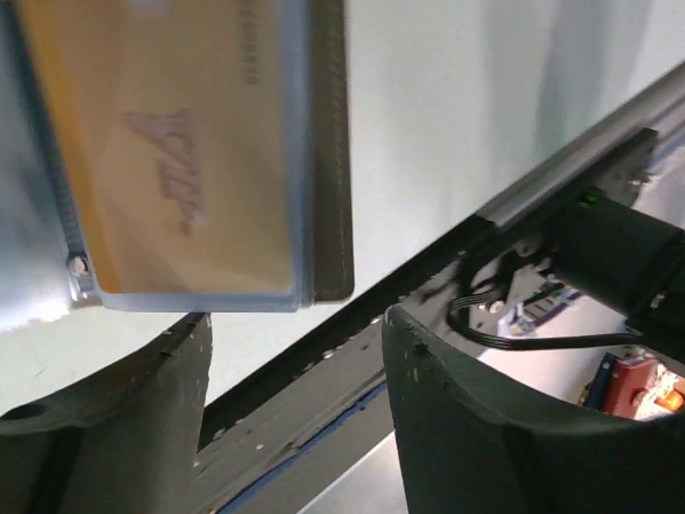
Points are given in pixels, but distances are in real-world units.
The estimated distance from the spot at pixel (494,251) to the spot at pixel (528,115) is 7.9 cm.
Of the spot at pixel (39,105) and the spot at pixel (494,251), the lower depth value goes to the spot at pixel (39,105).
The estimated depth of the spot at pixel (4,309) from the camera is 13.8 cm.
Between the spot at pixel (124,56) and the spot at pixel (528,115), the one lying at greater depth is the spot at pixel (528,115).
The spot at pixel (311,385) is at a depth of 26.1 cm.
